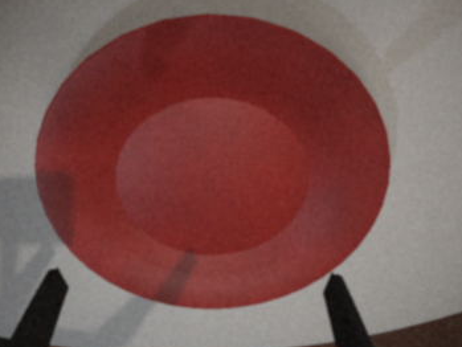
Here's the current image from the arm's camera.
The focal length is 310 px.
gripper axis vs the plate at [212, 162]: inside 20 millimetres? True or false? true
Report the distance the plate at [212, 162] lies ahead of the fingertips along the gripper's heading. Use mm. about 88 millimetres
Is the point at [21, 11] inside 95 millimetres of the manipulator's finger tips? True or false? false
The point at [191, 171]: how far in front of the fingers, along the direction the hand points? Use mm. about 88 millimetres
